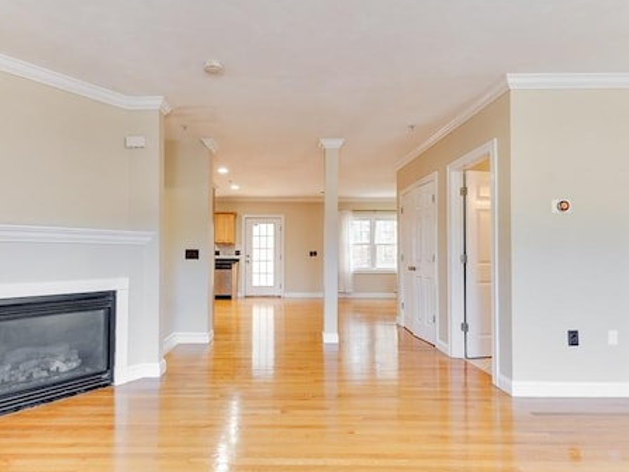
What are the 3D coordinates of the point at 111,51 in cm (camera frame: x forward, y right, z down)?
(282, -134, -121)

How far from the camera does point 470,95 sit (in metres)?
3.76

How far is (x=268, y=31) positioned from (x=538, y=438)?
2.87 meters

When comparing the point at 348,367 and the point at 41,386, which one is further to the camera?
the point at 348,367

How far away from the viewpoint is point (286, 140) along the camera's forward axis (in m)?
5.09

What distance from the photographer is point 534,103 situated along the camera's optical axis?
3.44m

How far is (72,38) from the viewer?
2646 millimetres

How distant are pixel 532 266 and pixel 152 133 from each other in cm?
324

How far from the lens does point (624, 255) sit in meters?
3.43

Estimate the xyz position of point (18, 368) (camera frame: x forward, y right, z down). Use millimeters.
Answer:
(2882, -2058, 920)

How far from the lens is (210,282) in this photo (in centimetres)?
520

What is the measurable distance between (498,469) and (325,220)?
10.9ft

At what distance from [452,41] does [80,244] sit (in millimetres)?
2967

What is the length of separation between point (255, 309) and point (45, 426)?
5712 millimetres

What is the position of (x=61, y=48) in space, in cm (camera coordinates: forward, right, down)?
(277, -165, -122)

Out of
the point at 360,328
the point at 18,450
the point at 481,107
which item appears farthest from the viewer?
the point at 360,328

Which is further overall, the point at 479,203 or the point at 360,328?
the point at 360,328

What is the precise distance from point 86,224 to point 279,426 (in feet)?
7.10

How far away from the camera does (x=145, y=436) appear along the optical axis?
2.51 meters

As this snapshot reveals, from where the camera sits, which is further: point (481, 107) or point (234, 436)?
point (481, 107)

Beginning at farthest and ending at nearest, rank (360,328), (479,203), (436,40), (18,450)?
(360,328), (479,203), (436,40), (18,450)

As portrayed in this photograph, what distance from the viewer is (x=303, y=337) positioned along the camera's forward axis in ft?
18.4

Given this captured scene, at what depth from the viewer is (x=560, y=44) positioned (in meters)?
2.93
